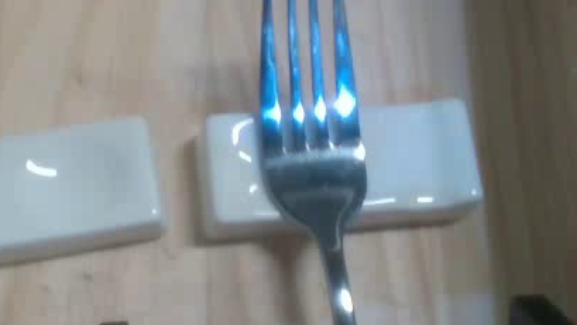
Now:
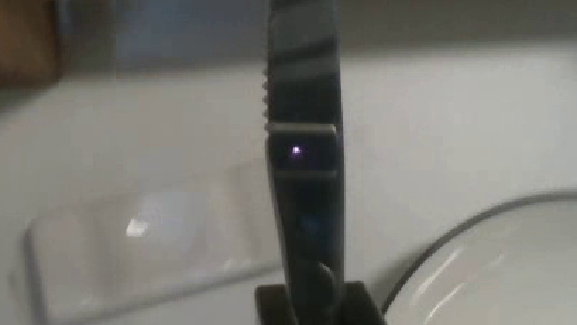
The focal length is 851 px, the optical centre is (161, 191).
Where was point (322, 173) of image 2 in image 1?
moved
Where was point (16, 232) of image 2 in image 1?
out of view
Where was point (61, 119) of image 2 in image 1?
out of view
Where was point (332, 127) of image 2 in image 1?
moved
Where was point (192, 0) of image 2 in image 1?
out of view
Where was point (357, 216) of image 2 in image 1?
out of view
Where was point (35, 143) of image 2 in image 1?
out of view
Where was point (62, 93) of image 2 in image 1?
out of view
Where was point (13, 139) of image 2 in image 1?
out of view
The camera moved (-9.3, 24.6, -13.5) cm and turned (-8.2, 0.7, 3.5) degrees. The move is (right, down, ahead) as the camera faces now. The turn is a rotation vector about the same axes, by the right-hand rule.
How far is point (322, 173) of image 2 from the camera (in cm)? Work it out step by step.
Same point in image 1: it moved, so can't triangulate
Depth ~ 16.2 cm
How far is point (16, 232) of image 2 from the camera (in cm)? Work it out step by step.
Same point in image 1: out of view, so can't triangulate
Depth ~ 33.9 cm
